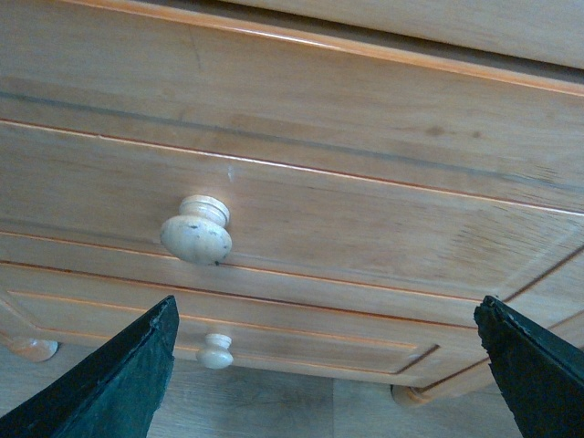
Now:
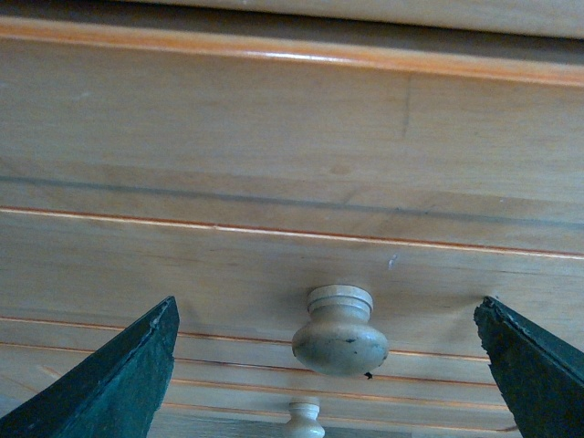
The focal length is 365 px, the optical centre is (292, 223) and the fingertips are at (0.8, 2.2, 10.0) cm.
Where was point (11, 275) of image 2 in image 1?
out of view
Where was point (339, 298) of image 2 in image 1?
[198, 204]
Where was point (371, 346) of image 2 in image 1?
[211, 233]
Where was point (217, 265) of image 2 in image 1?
[107, 171]
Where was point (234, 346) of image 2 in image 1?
[141, 260]
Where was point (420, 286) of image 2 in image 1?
[259, 199]
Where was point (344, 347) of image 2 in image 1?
[189, 231]
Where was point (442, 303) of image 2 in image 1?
[280, 217]
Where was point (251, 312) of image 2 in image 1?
[144, 221]
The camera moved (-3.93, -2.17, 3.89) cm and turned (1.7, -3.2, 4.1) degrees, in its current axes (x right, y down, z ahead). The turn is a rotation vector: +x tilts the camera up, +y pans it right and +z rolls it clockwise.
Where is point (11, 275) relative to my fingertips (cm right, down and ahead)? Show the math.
In image 1: out of view, so can't triangulate
Estimated depth ≈ 10.2 cm
Right of the camera ≈ -8.0 cm
Down from the camera ≈ 1.5 cm
Offset = (right, down, depth) - fingertips = (-8.0, 1.5, 10.2) - (0.8, 2.2, 10.0) = (-8.8, -0.7, 0.2) cm
Between the fingers? no
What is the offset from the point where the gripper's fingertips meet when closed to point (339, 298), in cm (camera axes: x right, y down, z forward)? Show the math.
In image 1: (198, 204)
Lens distortion: small
Corrected for the turn = (198, 204) rotated by (-1.7, 3.2, -4.1) degrees = (219, 221)
Disparity in x = 219 - 339 = -120 px
Pixels from centre = 219 - 292 = -73 px
Depth = (focal length × move right - pixels from centre × move ahead) / disparity = (365 × (-3.93) - (-73) × 3.89) / (-120) = (-1434.45 - (-283.97)) / (-120) = -1150.48 / (-120) = 9.6 cm
Right of the camera = (x - centre x) × depth / focal length = (339 - 292) × 9.6 / 365 = 1.2 cm
Down from the camera = (y - centre y) × depth / focal length = (298 - 223) × 9.6 / 365 = 2.0 cm
Offset = (right, down, depth) - fingertips = (1.2, 2.0, 9.6) - (0.8, 2.2, 10.0) = (0.4, -0.2, -0.4) cm
Between the fingers? yes
